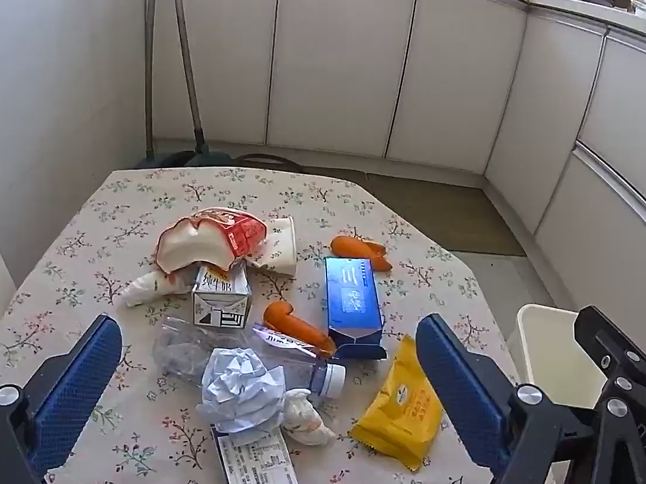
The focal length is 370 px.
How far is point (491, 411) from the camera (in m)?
0.06
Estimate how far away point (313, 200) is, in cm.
58.5
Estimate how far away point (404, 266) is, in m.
0.48
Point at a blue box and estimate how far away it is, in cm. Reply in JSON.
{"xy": [353, 317], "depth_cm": 35.3}
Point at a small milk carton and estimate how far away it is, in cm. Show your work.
Position in the image: (219, 295)
Edges: (192, 295), (250, 295)
Span in pixels = 250 - 192 = 58 px
True span ≈ 5.2 cm
Distance from the camera = focal length * true span / span in pixels = 370 * 5.2 / 58 = 33.2 cm
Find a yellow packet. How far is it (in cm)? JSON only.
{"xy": [399, 423], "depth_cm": 27.9}
